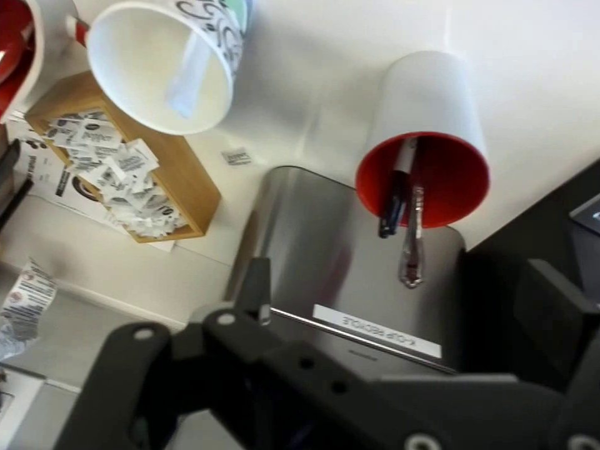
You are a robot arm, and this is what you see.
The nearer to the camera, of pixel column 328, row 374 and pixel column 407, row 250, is pixel column 328, row 374.
